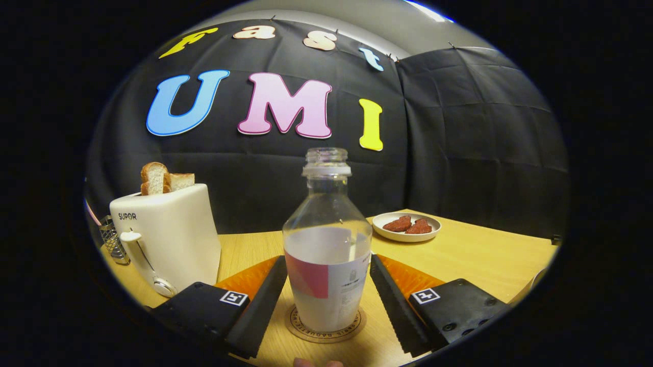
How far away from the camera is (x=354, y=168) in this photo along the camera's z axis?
69.2cm

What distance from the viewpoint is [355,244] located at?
0.10m

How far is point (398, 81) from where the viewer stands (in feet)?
2.94

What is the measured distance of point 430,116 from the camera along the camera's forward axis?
826 millimetres

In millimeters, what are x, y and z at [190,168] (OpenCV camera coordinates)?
(-404, -69, 347)

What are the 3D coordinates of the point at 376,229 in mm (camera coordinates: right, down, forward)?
(117, 119, 416)

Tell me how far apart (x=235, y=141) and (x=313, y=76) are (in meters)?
0.44

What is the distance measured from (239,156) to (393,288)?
1.652 ft

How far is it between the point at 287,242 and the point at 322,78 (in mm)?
738

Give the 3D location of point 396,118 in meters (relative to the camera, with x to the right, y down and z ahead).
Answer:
(0.388, -0.493, 0.865)

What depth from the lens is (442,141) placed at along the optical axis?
0.80m

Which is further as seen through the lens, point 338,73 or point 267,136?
point 338,73

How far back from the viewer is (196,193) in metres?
0.18

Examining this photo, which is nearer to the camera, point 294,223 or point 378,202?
point 294,223

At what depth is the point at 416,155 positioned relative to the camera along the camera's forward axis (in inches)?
36.85

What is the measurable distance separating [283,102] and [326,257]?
1.882 feet

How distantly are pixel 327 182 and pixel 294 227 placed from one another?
0.04 m

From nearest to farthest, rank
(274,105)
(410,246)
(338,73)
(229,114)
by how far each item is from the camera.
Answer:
(410,246) < (229,114) < (274,105) < (338,73)

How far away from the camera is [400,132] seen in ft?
2.93

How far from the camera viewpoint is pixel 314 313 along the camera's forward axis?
10.5cm

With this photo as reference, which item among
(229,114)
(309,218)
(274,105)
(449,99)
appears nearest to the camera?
(309,218)

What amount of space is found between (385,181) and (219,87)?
2.861 ft

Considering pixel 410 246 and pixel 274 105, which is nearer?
pixel 410 246
